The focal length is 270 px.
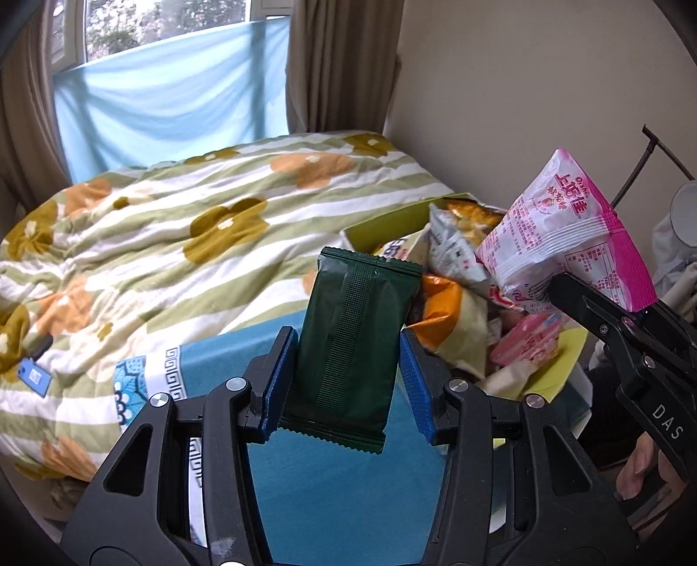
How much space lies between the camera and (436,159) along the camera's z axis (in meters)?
1.07

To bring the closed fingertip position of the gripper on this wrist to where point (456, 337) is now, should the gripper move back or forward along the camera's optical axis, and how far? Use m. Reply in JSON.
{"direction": "forward", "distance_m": 0.105}

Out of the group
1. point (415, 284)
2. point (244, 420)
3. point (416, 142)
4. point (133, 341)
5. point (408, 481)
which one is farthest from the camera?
point (416, 142)

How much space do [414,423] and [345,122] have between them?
138.7 cm

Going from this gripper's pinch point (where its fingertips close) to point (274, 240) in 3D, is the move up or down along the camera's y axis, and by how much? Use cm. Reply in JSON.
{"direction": "up", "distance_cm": 10.1}

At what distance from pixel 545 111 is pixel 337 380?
0.93 metres

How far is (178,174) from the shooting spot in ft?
2.59

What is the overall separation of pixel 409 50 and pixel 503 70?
519mm

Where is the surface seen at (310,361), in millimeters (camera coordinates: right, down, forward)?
(-16, 41, 110)

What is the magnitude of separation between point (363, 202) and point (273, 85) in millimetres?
828

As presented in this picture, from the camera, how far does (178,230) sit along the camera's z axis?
651 mm

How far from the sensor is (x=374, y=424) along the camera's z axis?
0.10 meters

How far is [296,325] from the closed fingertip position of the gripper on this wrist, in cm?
25.1

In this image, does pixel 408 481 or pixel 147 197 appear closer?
pixel 408 481

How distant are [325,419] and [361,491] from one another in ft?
0.74

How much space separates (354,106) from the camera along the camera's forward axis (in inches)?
47.92

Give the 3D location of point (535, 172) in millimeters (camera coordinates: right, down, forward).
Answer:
(612, -307, 685)

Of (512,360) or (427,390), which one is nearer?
(427,390)

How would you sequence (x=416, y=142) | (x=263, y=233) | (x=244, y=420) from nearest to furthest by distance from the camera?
(x=244, y=420), (x=263, y=233), (x=416, y=142)

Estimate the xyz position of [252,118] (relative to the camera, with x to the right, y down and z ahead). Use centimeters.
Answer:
(-48.0, -73.8, 113.6)

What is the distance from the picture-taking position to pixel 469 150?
90.5cm

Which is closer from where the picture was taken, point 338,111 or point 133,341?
point 133,341

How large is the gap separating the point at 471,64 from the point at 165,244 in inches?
47.30

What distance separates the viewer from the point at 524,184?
737 mm

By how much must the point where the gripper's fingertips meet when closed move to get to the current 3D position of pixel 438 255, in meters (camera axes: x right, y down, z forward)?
(0.104, -0.047, 0.165)

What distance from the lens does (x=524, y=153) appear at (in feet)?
2.28

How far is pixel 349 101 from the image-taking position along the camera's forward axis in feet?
3.93
